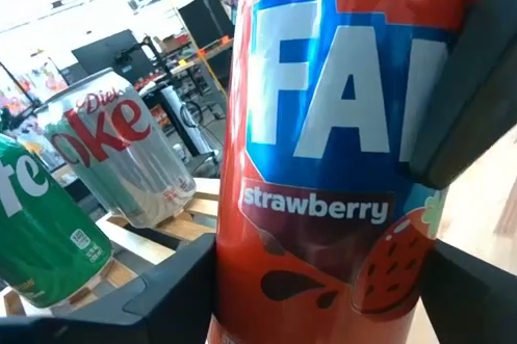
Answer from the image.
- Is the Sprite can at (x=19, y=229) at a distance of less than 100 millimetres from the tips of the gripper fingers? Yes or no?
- no
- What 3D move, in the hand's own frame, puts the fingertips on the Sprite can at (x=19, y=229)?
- left: 176 millimetres, down: 38 millimetres, forward: 88 millimetres
